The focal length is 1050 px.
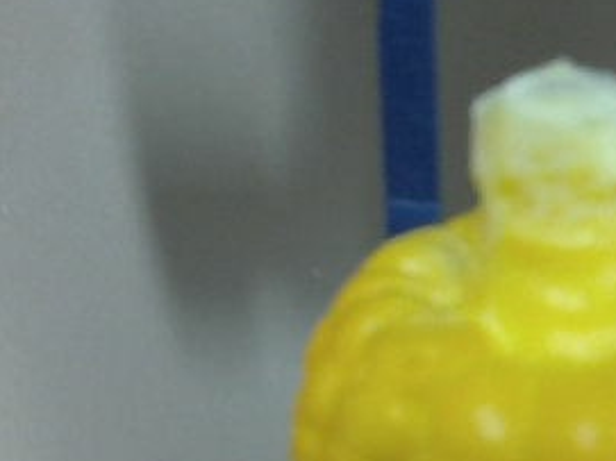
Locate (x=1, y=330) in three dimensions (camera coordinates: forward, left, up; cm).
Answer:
(22.1, 6.0, -1.9)

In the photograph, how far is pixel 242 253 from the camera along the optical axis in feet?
0.691

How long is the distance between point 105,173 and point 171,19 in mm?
33

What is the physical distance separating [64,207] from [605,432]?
0.120m

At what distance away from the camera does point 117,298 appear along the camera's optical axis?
216 mm

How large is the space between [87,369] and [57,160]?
0.043m

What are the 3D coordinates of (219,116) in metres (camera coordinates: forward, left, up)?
(0.202, 0.017, 0.022)

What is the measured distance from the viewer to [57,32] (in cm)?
20.0

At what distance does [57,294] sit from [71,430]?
0.030m

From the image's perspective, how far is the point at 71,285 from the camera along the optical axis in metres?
0.216

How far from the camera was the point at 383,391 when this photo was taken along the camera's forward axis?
148mm

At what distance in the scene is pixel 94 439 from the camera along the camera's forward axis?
226 mm

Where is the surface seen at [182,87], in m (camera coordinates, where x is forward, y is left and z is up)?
(0.201, 0.023, 0.027)

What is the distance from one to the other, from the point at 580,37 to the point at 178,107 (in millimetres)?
77

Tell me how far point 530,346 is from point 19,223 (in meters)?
0.109

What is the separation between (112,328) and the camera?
218 millimetres

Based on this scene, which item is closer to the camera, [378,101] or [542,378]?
[542,378]

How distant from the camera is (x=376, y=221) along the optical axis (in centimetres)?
20.6

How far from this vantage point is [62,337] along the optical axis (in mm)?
220
